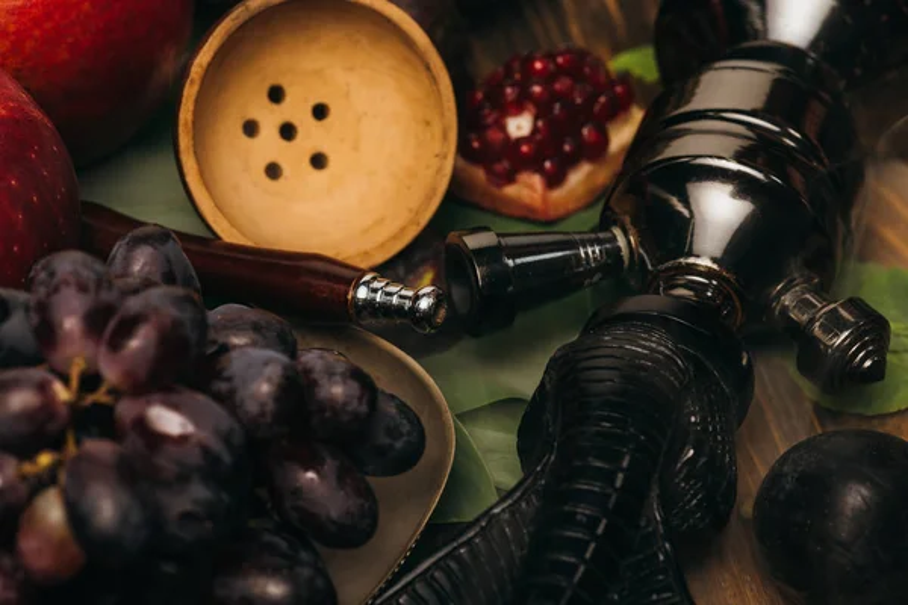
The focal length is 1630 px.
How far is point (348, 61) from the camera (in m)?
0.454
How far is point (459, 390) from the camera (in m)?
0.417
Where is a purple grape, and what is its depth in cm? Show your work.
Location: (186, 466)
Endpoints: (161, 394), (215, 545)
Apparent size = √((215 - 161)² + (545 - 394)²) = 160 px
Real size ≈ 3.1 cm
Depth = focal length · real size / apparent size = 1630 · 3.1 / 160 = 31.6 cm
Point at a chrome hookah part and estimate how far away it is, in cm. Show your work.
Location: (833, 336)
Endpoints: (780, 292), (883, 377)
Apparent size = √((883 - 780)² + (377 - 292)²) = 134 px
Real size ≈ 3.3 cm
Depth = focal length · real size / apparent size = 1630 · 3.3 / 134 = 40.1 cm
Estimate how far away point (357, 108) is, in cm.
45.5
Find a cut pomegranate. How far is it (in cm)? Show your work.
Location: (544, 135)
Endpoints: (459, 195), (625, 76)
Apparent size = √((625 - 459)² + (195 - 76)²) = 204 px
Real size ≈ 5.9 cm
Depth = focal length · real size / apparent size = 1630 · 5.9 / 204 = 47.1 cm
